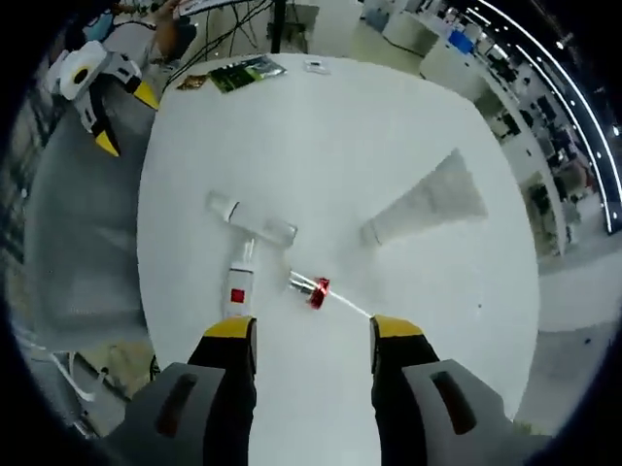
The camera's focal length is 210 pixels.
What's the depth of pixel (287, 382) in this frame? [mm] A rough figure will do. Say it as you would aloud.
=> two hundred fourteen millimetres
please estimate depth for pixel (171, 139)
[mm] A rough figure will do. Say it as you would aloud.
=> two hundred sixty-six millimetres
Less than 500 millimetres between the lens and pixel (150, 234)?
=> yes
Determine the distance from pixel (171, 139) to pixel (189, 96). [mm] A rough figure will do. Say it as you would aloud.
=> one hundred twenty-one millimetres
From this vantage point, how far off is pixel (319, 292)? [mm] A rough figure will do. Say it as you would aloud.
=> two hundred twenty-three millimetres
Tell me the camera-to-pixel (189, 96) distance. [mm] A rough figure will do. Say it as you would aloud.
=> two hundred ninety-seven millimetres
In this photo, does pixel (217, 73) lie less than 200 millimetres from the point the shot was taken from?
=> no
